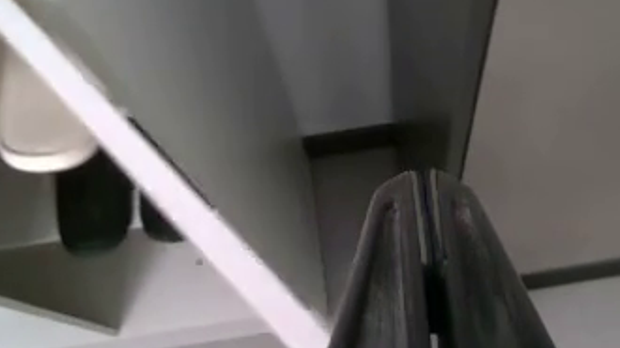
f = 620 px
Input: How far does the camera sit from the spot at pixel (x=94, y=284)? Tell me briefly.
Output: About 97.1 cm from the camera.
Input: How far off is the spot at pixel (x=325, y=174) from whoever took this picture? Tell me briefly.
Output: I'd estimate 117.3 cm.
Input: From the camera, how far is the spot at pixel (x=600, y=318)? Tell me briefly.
Output: Roughly 102.0 cm from the viewpoint.
Input: In this photo, does the spot at pixel (x=51, y=10) lie less than 10 cm from the point the shot was taken from? Yes or no?
Output: No.
Input: Order the spot at pixel (x=121, y=200) and the spot at pixel (x=365, y=106) by distance to the camera: which is closest? Tell me briefly.
Output: It looks like the spot at pixel (x=121, y=200) is nearer.
Input: Quick one: depth of the spot at pixel (x=476, y=46)? Tell me briefly.
Output: 34.6 cm.
Input: how far between the spot at pixel (x=325, y=174) and the spot at pixel (x=476, y=46)
Tell me briefly.
Output: Straight line: 83.3 cm.
